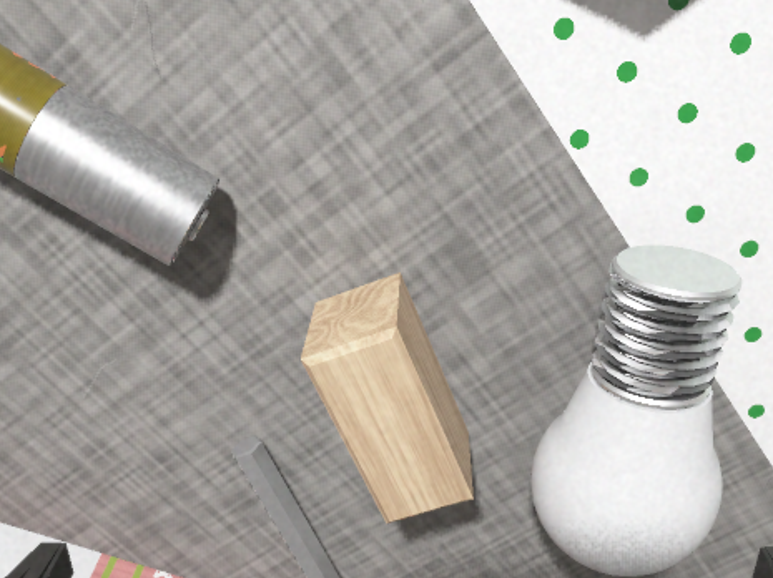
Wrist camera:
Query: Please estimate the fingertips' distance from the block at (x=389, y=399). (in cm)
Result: That's about 4.9 cm.
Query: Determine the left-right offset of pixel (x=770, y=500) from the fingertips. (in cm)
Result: Just about 9.5 cm right.
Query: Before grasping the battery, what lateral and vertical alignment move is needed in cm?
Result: 7.1 cm left and 5.3 cm up should do it.
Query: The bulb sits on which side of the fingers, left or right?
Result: That's right.
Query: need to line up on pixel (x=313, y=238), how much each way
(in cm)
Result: You'd go 2.2 cm left and 2.4 cm up.
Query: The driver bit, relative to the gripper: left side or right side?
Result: That's left.
